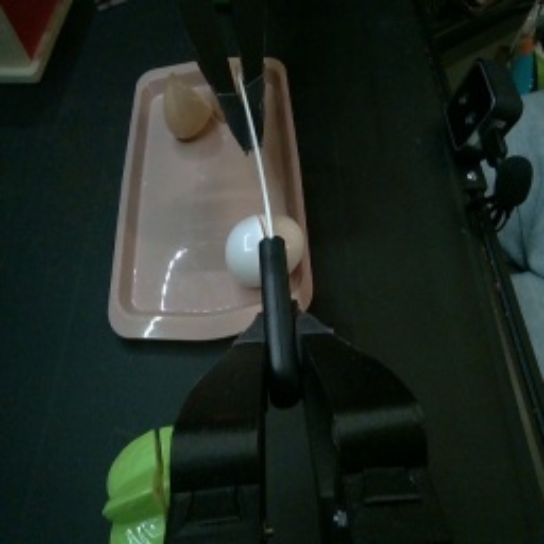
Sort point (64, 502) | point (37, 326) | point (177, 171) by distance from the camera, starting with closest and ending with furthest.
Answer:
point (64, 502) < point (37, 326) < point (177, 171)

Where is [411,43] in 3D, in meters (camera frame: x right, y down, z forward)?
(0.141, -0.177, 0.338)

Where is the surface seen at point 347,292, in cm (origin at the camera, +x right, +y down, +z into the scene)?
(5.3, 1.0, 24.0)

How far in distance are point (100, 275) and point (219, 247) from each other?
0.302ft

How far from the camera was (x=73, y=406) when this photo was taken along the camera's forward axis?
21.8 centimetres

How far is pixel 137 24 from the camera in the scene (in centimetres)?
36.3

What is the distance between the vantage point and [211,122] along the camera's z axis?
30.1 centimetres

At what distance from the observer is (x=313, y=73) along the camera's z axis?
32.6 cm

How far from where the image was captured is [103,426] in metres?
0.213

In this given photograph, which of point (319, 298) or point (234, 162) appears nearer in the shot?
point (319, 298)

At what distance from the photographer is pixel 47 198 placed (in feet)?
0.919

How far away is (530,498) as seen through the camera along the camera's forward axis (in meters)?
0.190

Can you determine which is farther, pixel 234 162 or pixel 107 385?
pixel 234 162

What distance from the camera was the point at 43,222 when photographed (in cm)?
27.2

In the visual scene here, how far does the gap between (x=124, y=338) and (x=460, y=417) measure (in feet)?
0.741

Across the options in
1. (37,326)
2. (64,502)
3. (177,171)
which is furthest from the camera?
(177,171)

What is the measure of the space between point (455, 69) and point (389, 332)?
0.592 m

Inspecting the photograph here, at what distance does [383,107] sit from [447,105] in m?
0.059

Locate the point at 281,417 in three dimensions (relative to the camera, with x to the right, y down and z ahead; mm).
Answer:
(5, 68, 211)

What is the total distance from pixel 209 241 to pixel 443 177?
0.640ft

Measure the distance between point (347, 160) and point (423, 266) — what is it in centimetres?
9.2

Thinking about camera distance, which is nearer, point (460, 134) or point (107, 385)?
point (107, 385)

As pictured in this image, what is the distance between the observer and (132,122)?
0.294m
